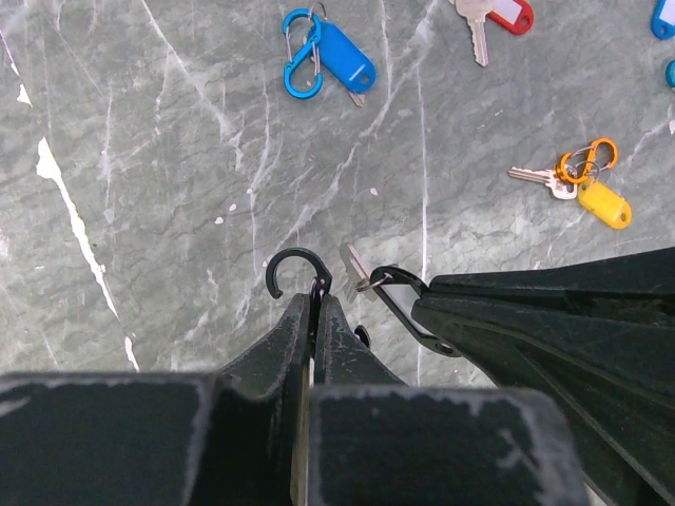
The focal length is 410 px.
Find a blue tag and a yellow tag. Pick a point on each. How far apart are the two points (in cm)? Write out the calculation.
Blue tag: pixel (343, 58), depth ≈ 24.5 cm
Yellow tag: pixel (596, 197), depth ≈ 28.6 cm
Gap across the image ≈ 19.4 cm
Depth gap = 28.6 - 24.5 = 4.1 cm
Straight-line distance = sqrt(gap across the image^2 + depth gap^2) = sqrt(19.4^2 + 4.1^2) = 19.8 cm
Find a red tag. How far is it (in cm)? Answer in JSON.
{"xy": [514, 15], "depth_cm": 27.5}
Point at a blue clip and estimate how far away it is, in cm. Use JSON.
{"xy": [310, 47], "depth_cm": 23.9}
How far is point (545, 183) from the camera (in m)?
0.279
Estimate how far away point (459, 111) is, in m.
0.268
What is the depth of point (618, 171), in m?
0.295
